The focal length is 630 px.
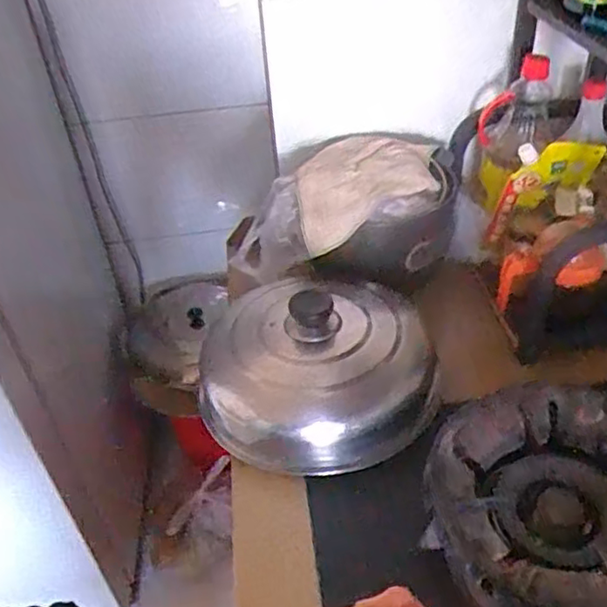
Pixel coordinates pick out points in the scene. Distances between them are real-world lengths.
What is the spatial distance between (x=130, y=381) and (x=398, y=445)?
78.8 centimetres

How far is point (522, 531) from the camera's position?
56.6 cm

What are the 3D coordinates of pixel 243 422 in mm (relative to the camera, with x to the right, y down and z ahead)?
(-66, 132, 701)

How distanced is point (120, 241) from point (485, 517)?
1.051m

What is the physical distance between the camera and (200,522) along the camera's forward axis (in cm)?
134.7

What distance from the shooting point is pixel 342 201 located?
0.816 metres

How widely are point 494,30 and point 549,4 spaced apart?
0.276m

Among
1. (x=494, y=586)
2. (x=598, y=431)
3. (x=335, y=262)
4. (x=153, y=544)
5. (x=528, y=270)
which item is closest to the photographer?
(x=494, y=586)

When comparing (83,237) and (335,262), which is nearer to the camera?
(335,262)

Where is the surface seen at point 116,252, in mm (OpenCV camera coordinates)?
(-411, -112, 1389)

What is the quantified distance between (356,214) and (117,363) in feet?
2.493

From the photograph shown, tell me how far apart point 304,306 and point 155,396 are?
702 mm

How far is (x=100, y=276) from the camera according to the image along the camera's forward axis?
4.596 ft

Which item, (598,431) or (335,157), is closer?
(598,431)

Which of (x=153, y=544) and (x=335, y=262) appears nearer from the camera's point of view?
(x=335, y=262)

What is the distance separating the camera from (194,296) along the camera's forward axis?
4.701 feet

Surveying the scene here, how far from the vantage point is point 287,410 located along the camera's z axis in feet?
2.215

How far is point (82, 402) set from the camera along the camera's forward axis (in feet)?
4.382

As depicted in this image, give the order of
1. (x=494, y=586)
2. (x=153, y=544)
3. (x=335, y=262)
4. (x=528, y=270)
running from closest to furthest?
(x=494, y=586) → (x=528, y=270) → (x=335, y=262) → (x=153, y=544)

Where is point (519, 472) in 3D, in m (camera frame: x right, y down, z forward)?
(0.211, 0.165, 0.618)

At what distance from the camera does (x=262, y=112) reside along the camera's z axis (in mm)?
1395

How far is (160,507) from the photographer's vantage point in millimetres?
1347

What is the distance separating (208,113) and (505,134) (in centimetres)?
68.0
